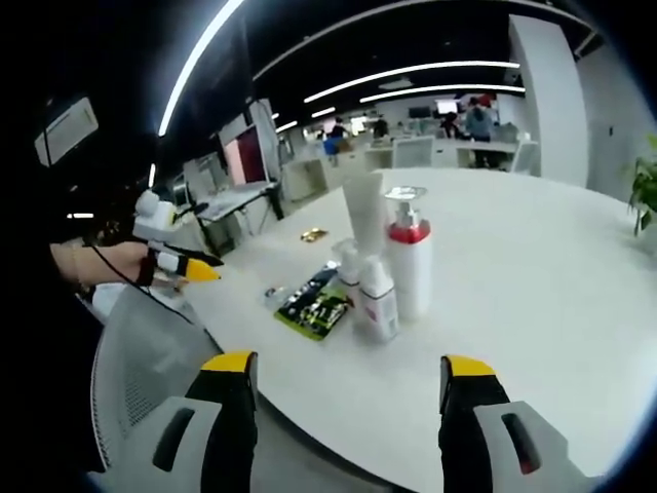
Operator: how wide would u say the shorter white bottle seen at column 377, row 298 is
Answer in cm. Number only.
Robot: 3.5
Operator: Report the depth value at the shorter white bottle seen at column 377, row 298. Answer in cm. Number only.
Robot: 20.4
